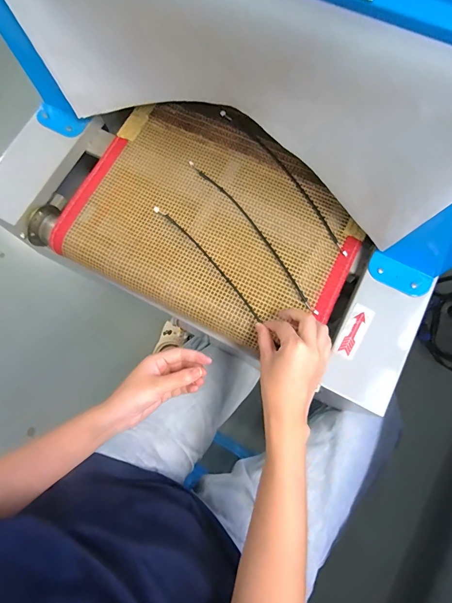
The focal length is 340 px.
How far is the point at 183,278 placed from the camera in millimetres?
469

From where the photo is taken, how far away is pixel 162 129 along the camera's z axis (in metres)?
0.514

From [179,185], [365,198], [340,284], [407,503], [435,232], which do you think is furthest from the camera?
[407,503]

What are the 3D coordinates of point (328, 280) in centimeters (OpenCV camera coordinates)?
(13.4, -2.7, 44.7)

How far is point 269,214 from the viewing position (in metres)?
0.479

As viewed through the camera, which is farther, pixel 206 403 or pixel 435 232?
pixel 206 403

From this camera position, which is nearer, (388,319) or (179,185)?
(388,319)

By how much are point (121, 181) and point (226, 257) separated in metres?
0.191

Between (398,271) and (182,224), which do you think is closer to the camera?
(398,271)

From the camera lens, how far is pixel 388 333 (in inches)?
16.53

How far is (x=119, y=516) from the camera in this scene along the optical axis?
0.377 metres

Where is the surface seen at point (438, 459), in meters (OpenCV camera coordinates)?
(0.615, 0.455, 0.993)

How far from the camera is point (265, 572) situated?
30.2 centimetres

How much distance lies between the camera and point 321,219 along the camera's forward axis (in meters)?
0.470

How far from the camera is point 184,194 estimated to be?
0.492 metres

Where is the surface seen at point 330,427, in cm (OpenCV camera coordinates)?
(16.0, 19.2, 52.3)

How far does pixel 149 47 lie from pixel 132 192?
7.06 inches

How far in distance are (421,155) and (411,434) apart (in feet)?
3.410

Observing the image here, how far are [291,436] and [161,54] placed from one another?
0.422 metres

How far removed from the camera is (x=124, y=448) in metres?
0.467

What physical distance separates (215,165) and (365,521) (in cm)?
112.3

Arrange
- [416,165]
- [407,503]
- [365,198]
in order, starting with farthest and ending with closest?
1. [407,503]
2. [365,198]
3. [416,165]

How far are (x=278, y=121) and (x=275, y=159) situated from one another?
78 millimetres
